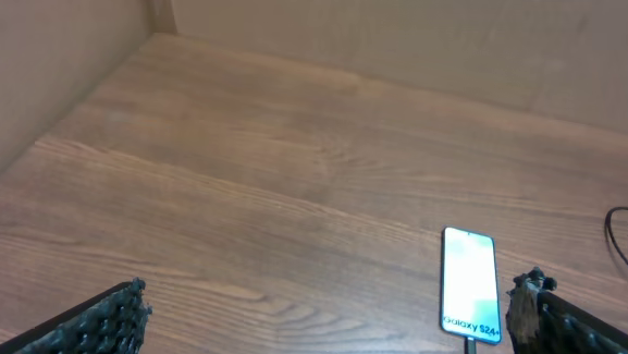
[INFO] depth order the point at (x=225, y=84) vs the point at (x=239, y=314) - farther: The point at (x=225, y=84).
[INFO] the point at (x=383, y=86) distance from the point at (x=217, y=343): 595 millimeters.
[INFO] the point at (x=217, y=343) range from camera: 420 millimeters.
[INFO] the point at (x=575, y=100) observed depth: 722 millimeters.
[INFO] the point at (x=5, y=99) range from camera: 548 millimeters.
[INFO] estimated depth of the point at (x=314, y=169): 606 millimeters.
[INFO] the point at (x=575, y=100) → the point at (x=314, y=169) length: 570 millimeters.
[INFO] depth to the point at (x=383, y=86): 773 millimeters.
